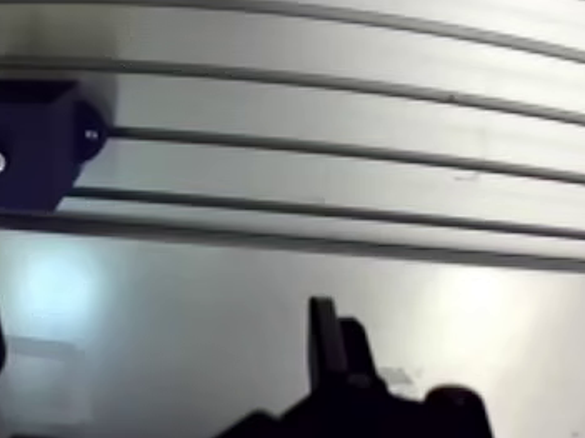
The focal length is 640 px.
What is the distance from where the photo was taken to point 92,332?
1.693 feet

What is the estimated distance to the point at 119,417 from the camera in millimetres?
554

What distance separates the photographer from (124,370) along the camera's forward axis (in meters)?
0.533

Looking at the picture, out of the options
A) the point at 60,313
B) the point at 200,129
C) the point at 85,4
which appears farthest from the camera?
the point at 60,313

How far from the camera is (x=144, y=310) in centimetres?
51.0

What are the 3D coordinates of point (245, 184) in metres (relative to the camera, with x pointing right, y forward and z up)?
(-0.035, 0.480, 0.026)

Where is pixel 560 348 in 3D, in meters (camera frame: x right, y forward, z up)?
(0.250, 0.549, -0.119)

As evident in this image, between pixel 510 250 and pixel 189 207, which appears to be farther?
pixel 510 250

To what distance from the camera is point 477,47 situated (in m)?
0.447

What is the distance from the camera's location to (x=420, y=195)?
492 mm

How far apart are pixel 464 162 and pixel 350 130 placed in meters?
0.096

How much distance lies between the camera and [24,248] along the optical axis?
480 millimetres

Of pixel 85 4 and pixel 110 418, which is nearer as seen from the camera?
pixel 85 4

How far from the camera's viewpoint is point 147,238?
1.593 feet

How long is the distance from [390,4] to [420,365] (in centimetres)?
30.5

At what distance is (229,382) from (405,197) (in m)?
0.221

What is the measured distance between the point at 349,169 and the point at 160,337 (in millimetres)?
209

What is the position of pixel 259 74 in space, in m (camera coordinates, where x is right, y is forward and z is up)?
(-0.024, 0.453, 0.105)

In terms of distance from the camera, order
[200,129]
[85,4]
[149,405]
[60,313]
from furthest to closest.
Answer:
[149,405]
[60,313]
[200,129]
[85,4]

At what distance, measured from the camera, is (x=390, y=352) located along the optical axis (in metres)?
0.535

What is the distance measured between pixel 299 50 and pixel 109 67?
0.137 meters

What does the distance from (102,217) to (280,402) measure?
22.7 cm
